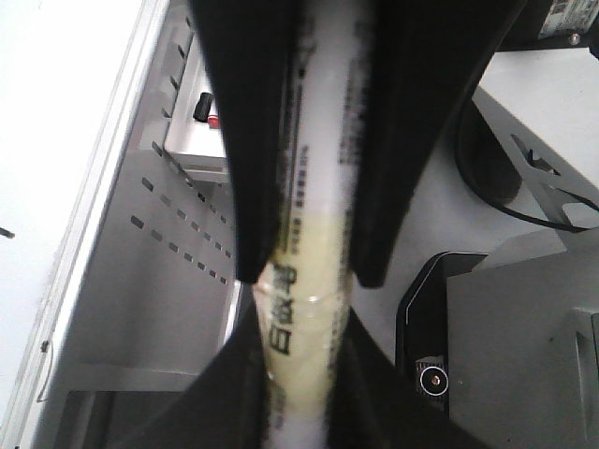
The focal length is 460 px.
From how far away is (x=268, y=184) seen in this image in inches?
2.99

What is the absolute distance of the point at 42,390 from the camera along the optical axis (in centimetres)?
25.9

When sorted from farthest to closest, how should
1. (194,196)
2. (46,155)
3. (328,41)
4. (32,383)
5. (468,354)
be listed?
1. (468,354)
2. (194,196)
3. (46,155)
4. (32,383)
5. (328,41)

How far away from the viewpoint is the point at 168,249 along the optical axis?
1.621 feet

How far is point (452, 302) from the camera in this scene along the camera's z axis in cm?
88.0

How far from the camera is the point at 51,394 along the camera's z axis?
263 mm

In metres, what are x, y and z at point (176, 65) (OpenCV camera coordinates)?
(-0.134, -0.152, 0.501)

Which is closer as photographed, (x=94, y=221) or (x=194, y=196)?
(x=94, y=221)

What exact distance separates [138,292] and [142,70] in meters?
0.206

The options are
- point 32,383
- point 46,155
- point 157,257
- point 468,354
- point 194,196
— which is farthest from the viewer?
point 468,354

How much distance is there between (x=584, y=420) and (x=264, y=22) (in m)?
0.539

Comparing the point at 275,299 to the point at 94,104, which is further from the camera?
the point at 94,104

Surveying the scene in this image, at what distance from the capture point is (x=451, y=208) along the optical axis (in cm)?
115.7

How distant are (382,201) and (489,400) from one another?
2.256ft

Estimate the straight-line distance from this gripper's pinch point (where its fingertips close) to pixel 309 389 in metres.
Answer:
0.030

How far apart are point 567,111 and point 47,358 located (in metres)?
0.369

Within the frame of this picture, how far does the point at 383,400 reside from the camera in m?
0.073

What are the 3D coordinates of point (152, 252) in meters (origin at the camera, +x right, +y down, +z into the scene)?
(-0.146, 0.046, 0.457)

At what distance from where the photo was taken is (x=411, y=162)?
76 mm

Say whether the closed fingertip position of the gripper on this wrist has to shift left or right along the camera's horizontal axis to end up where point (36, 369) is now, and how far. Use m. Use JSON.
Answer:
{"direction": "left", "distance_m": 0.148}

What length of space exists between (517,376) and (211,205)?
1.488 ft

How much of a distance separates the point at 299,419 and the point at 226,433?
0.029 meters

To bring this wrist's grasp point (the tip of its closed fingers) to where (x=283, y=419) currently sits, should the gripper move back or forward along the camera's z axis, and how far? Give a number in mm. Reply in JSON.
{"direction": "back", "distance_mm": 28}

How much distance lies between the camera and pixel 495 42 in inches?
2.71

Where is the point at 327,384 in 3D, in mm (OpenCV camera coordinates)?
(5, 34, 89)

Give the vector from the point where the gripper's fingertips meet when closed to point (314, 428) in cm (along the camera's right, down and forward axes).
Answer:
(0.3, 1.0, -2.7)
